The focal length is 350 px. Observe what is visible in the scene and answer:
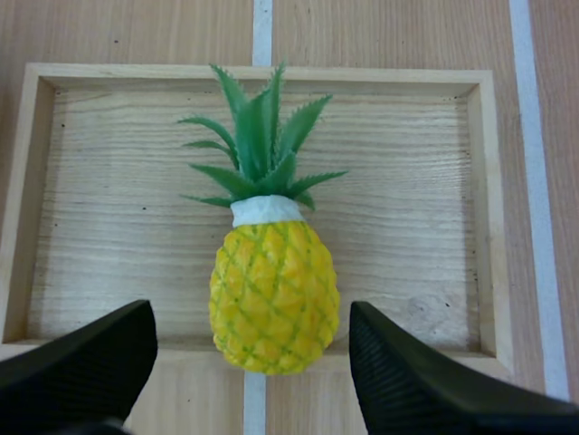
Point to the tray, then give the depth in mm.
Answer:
[109, 181], 200 mm

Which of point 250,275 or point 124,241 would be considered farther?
point 124,241

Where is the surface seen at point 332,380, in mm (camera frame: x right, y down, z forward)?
(22, 86, 189)

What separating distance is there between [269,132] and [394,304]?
11.1 cm

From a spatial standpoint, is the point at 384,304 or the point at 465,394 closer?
the point at 465,394

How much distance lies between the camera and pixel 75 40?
224 mm

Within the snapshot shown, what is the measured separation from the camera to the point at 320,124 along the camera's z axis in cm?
20.3

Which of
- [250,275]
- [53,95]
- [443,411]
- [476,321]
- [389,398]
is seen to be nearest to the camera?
[443,411]

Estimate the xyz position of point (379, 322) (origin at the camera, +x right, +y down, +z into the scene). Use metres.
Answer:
(0.024, 0.028, 0.097)

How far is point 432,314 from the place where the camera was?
18.6cm

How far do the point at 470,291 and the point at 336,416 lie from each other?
0.10 meters

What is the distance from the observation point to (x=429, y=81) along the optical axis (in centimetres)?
19.2

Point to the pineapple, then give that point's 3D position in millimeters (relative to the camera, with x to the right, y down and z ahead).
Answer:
(272, 294), at (-7, 28, 132)

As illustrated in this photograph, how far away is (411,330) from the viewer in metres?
0.18

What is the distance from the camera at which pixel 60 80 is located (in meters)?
0.20

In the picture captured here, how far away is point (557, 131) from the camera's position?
0.21 m

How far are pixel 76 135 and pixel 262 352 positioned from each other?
169 mm

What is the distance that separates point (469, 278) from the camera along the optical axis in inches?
7.43

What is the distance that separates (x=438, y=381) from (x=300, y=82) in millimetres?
171
